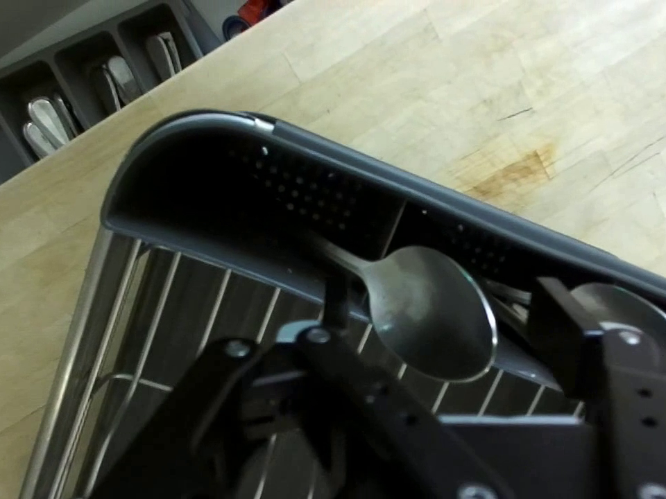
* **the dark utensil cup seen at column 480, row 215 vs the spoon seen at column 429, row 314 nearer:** The spoon.
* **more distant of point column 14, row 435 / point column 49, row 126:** Point column 49, row 126.
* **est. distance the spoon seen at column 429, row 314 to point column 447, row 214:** 43 mm.
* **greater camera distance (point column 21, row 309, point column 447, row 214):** Point column 21, row 309.
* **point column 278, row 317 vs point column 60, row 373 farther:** Point column 278, row 317.
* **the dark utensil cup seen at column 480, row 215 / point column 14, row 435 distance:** 366 mm.
